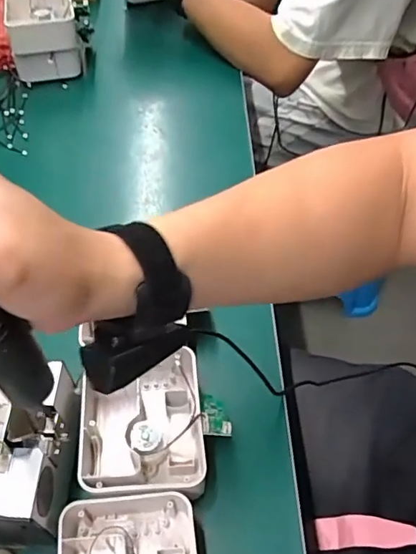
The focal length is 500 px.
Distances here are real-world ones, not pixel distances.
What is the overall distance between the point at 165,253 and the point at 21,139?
1.709 feet

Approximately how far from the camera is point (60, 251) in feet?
0.757

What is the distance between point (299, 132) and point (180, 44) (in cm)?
28.1

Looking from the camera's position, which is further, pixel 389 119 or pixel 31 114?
pixel 389 119

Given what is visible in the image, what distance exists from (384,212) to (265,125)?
0.715m

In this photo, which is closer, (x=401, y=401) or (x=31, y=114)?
(x=401, y=401)

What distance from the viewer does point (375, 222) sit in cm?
33.3

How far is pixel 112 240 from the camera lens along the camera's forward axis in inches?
10.40

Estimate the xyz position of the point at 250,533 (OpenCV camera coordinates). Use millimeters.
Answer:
(36, 218, 399)

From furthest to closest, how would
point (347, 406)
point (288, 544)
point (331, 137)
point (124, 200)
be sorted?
point (331, 137), point (124, 200), point (347, 406), point (288, 544)

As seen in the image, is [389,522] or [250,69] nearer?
[389,522]

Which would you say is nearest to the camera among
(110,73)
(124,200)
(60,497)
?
(60,497)

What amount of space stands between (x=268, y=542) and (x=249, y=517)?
0.081ft

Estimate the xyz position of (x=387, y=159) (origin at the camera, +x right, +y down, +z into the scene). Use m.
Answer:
(0.108, -0.068, 0.339)

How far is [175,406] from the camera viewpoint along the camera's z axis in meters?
0.429

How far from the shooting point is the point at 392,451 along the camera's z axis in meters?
0.507

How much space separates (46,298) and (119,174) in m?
0.453

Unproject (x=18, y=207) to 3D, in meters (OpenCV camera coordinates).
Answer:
(-0.089, -0.031, 0.231)

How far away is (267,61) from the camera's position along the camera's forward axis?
76.3 centimetres

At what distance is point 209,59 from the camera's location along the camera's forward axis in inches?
32.97

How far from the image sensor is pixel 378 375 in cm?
57.6

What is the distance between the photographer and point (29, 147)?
27.20 inches

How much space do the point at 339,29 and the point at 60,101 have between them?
0.394 m
